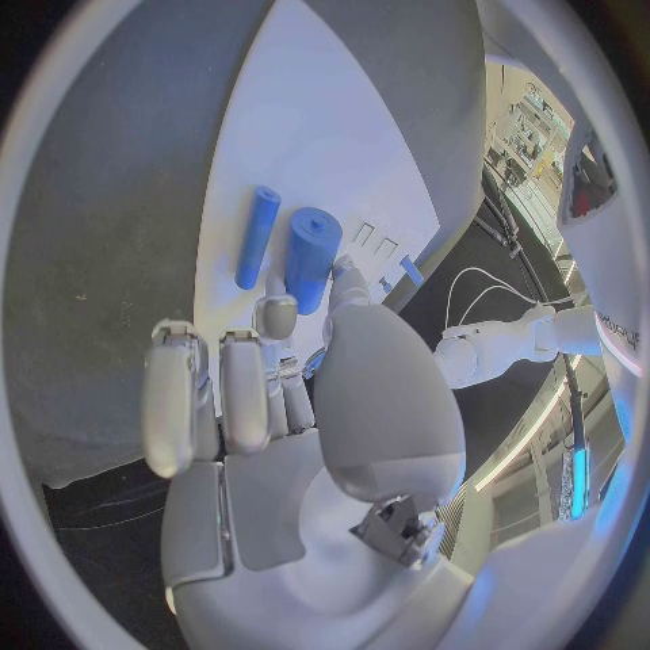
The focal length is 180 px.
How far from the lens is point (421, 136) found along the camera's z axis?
0.376 feet

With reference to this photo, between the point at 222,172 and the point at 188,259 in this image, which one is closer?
the point at 222,172

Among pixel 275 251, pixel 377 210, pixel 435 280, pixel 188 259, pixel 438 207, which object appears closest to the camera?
pixel 188 259

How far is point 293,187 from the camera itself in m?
0.096

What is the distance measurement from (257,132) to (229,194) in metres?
0.028

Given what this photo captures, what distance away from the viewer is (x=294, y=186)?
9.6cm

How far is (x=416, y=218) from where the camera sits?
8.54 inches

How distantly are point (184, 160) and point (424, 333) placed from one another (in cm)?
88.2

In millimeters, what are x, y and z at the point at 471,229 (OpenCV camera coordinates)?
(624, -307, 545)

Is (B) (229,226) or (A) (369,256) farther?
(A) (369,256)

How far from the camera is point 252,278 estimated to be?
10.6cm

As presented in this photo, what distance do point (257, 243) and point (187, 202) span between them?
4.1 cm

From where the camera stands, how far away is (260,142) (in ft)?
0.221

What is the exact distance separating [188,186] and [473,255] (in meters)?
0.867

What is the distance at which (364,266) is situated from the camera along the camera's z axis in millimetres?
186

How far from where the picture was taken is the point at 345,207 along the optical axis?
5.21 inches

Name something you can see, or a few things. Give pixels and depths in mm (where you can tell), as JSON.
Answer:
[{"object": "thin blue rod", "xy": [256, 237], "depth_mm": 89}, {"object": "thick blue cylinder", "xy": [313, 256]}]

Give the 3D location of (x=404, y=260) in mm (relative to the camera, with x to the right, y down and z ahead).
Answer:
(138, -82, 268)
